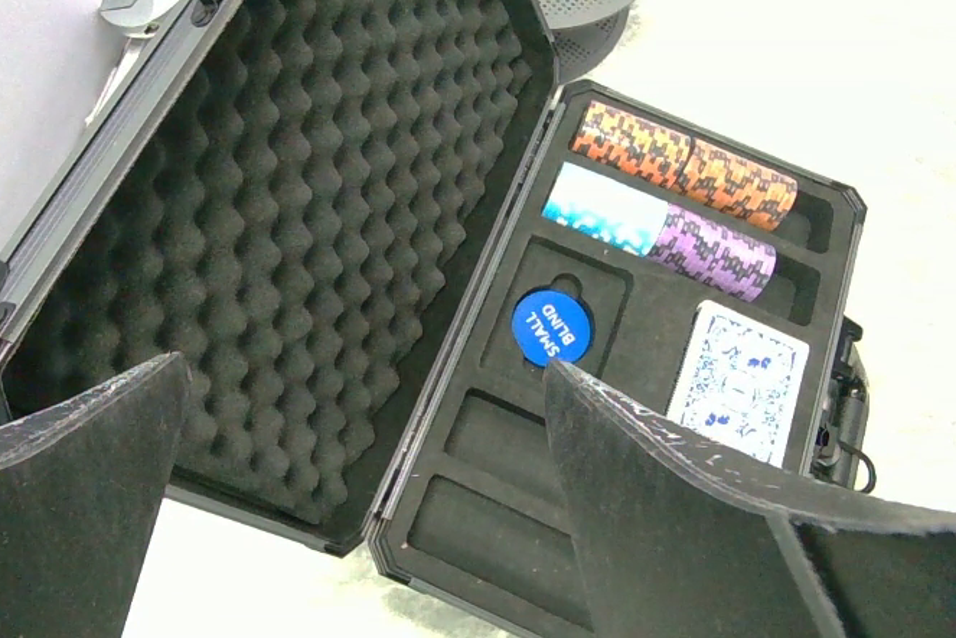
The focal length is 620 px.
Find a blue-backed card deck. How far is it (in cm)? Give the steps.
Position in the image: (744, 360)
Edge pixels: (682, 365), (797, 399)
Size in pixels = sqrt((797 - 682)**2 + (399 - 365)**2) = 120 px
Actual size ~ 6.8 cm
Distance from the camera = focal length * actual size / size in pixels = 620 * 6.8 / 120 = 35.1 cm
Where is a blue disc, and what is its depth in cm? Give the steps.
Position in the image: (554, 326)
Edge pixels: (514, 332), (590, 321)
Size in pixels = sqrt((590 - 514)**2 + (332 - 321)**2) = 77 px
Actual size ~ 4.8 cm
Distance from the camera = focal length * actual size / size in pixels = 620 * 4.8 / 77 = 38.6 cm
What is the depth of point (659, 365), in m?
0.36
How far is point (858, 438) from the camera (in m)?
0.39
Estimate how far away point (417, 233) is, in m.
0.35
